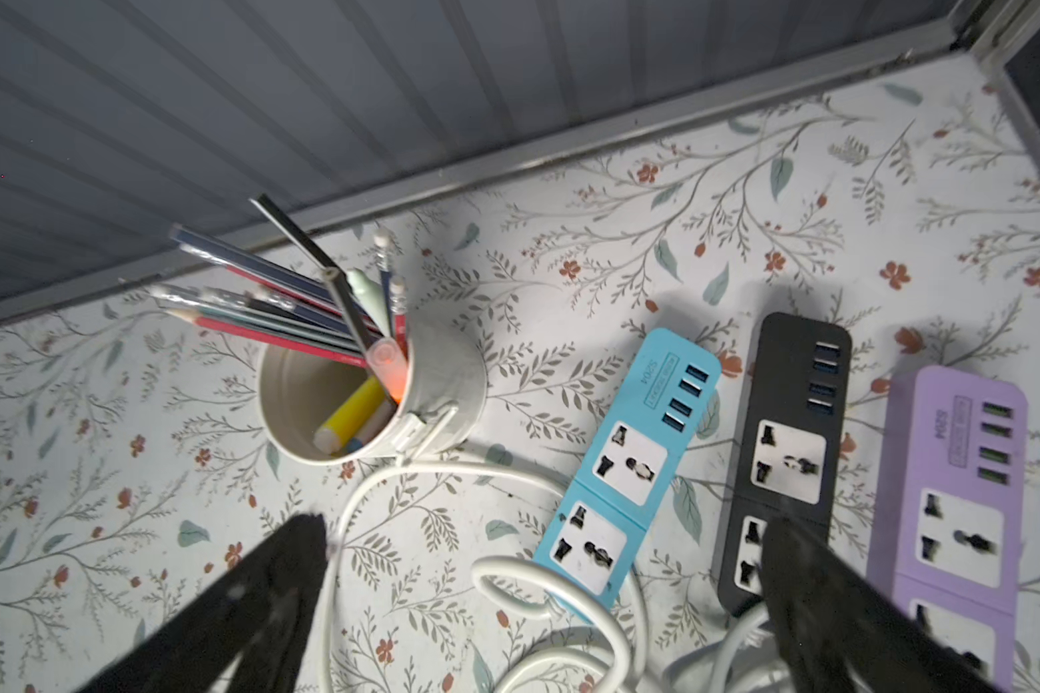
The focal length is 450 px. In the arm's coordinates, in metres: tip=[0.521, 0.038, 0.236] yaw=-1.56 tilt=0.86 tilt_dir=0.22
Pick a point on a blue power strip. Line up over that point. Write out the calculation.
Blue power strip: pixel (626, 474)
Where the gripper would land: (620, 500)
Gap right in the picture: about 0.004 m
Gap up in the picture: about 0.013 m
Picture right, in the arm's axes = (cos(yaw), sin(yaw)) = (cos(-1.56), sin(-1.56)) = (0.011, -1.000)
Picture up, in the arm's axes = (-sin(yaw), cos(yaw)) = (1.000, 0.011)
Move = gap right * picture right + gap up * picture up = 0.004 * (0.011, -1.000) + 0.013 * (1.000, 0.011) = (0.013, -0.004) m
New position = tip + move = (0.521, 0.038) + (0.013, -0.004) = (0.534, 0.034) m
Length of the move = sqrt(0.013^2 + (-0.004)^2) = 0.014 m
Already lined up (within 0.02 m)? 0.014 < 0.02, so yes
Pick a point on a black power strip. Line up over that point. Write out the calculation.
Black power strip: pixel (787, 448)
Where the gripper would land: (620, 500)
Gap right in the picture: about 0.093 m
Gap up in the picture: about 0.026 m
Picture right, in the arm's axes = (cos(yaw), sin(yaw)) = (cos(-1.56), sin(-1.56)) = (0.011, -1.000)
Picture up, in the arm's axes = (-sin(yaw), cos(yaw)) = (1.000, 0.011)
Move = gap right * picture right + gap up * picture up = 0.093 * (0.011, -1.000) + 0.026 * (1.000, 0.011) = (0.027, -0.093) m
New position = tip + move = (0.521, 0.038) + (0.027, -0.093) = (0.548, -0.055) m
Length of the move = sqrt(0.027^2 + (-0.093)^2) = 0.097 m
Already lined up (within 0.02 m)? 0.097 >= 0.02, so no
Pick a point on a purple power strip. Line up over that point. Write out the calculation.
Purple power strip: pixel (957, 496)
Where the gripper would land: (620, 500)
Gap right in the picture: about 0.168 m
Gap up in the picture: about 0.005 m
Picture right, in the arm's axes = (cos(yaw), sin(yaw)) = (cos(-1.56), sin(-1.56)) = (0.011, -1.000)
Picture up, in the arm's axes = (-sin(yaw), cos(yaw)) = (1.000, 0.011)
Move = gap right * picture right + gap up * picture up = 0.168 * (0.011, -1.000) + 0.005 * (1.000, 0.011) = (0.007, -0.168) m
New position = tip + move = (0.521, 0.038) + (0.007, -0.168) = (0.528, -0.130) m
Length of the move = sqrt(0.007^2 + (-0.168)^2) = 0.168 m
Already lined up (within 0.02 m)? 0.168 >= 0.02, so no
